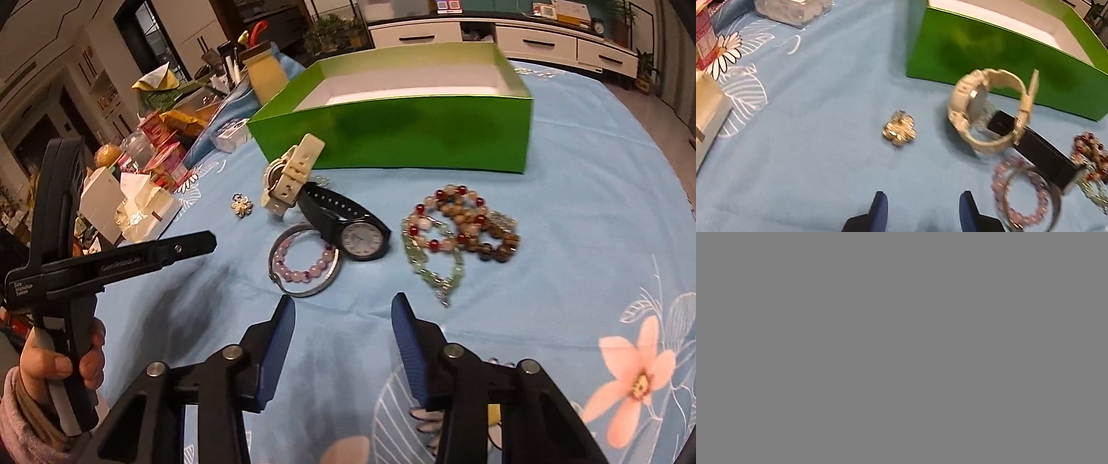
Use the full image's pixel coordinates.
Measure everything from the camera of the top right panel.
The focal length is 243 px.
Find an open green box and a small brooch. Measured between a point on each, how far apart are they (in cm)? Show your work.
Open green box: pixel (1001, 59), depth ≈ 19.5 cm
Small brooch: pixel (900, 127), depth ≈ 16.7 cm
Gap in the image plane ≈ 10.3 cm
Depth gap = 19.5 − 16.7 = 2.8 cm
Total distance = √(gap in the image plane² + depth gap²) = √(10.3² + 2.8²) = 10.7 cm
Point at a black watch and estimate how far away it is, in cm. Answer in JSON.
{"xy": [1045, 154], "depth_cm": 17.0}
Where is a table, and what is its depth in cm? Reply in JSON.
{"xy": [796, 162], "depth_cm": 14.4}
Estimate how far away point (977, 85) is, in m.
0.17
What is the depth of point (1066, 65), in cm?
19.4
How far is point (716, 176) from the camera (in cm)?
11.9
